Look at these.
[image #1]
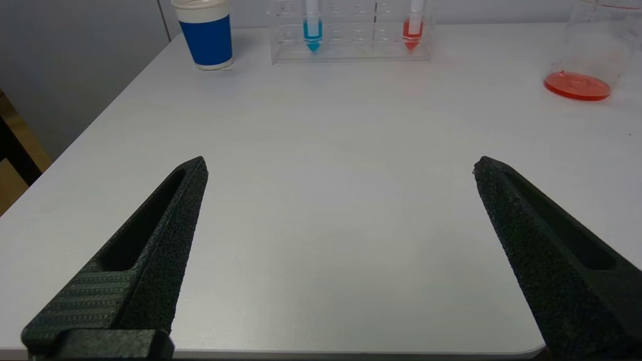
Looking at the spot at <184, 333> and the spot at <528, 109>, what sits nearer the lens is the spot at <184, 333>.
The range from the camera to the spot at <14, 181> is 95 cm.
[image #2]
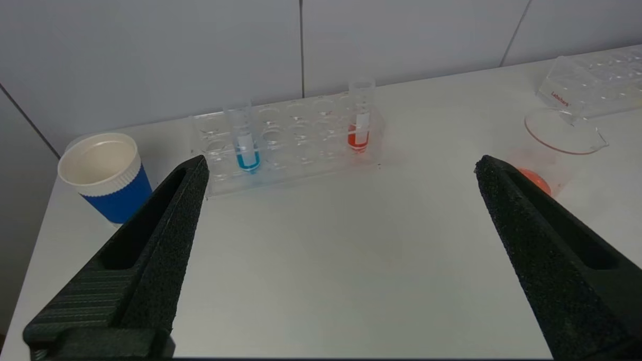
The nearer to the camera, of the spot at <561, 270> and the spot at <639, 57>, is the spot at <561, 270>.
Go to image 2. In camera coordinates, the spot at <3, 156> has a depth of 51 cm.
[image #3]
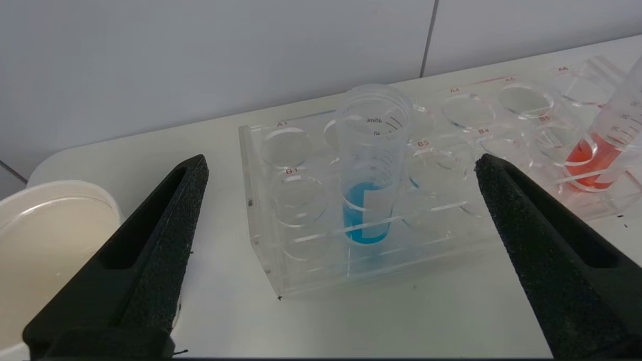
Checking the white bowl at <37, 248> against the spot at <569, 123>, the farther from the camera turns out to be the spot at <569, 123>.
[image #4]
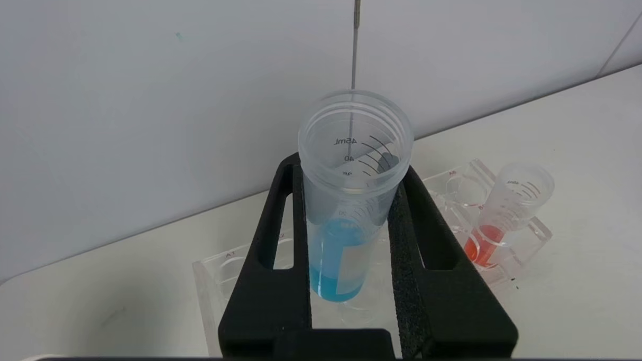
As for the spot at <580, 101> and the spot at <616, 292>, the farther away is the spot at <580, 101>.
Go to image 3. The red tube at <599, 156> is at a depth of 20 cm.
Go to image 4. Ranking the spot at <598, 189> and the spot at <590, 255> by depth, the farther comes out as the spot at <598, 189>.
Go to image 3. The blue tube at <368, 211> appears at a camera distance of 17 cm.
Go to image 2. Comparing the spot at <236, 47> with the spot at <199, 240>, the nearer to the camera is the spot at <199, 240>.
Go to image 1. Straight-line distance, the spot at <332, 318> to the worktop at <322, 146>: 18 cm.
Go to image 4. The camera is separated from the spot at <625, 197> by 36 cm.
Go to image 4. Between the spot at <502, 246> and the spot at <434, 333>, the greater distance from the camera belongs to the spot at <502, 246>.
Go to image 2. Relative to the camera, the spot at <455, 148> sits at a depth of 51 cm.
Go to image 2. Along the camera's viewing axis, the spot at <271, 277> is 38 cm out.
